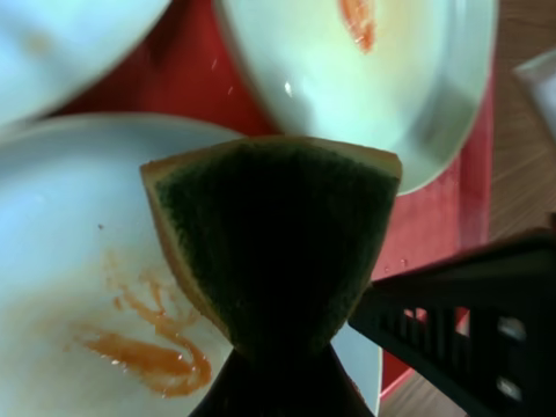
Q: Would you say the surface at (192,101) sits under 6 centimetres away from the camera?
A: no
Q: what depth is the surface at (550,127) at
A: The depth is 10.1 centimetres.
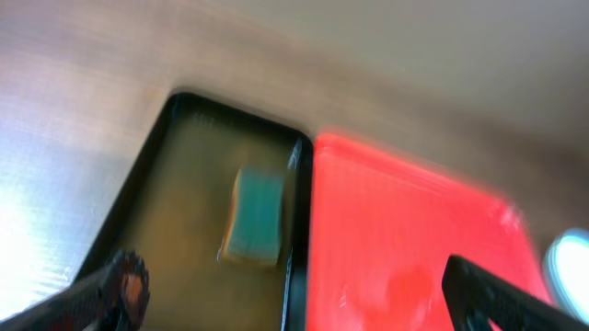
Q: Would you say the surface at (532,15) sits under 75 centimetres away from the camera?
A: yes
Q: what depth is the surface at (109,70) at
A: The depth is 37.5 centimetres.
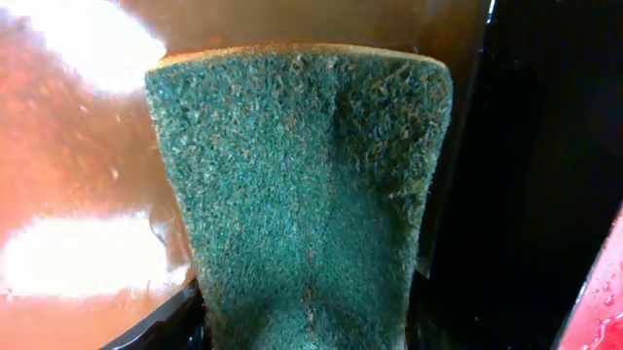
Q: Would you say the surface at (243,148) sits under 20 centimetres away from the camera?
A: yes
Q: what depth is the surface at (26,51) at
A: The depth is 6.7 centimetres.
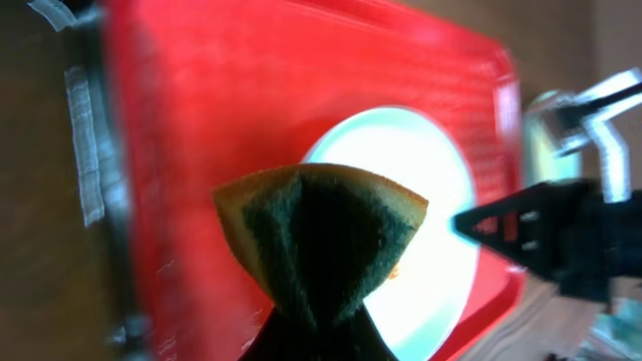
Q: Would you say the surface at (602,65) sits under 50 centimetres away from the camera?
A: no
Q: what depth is the surface at (437,202) at
A: The depth is 28.0 centimetres.
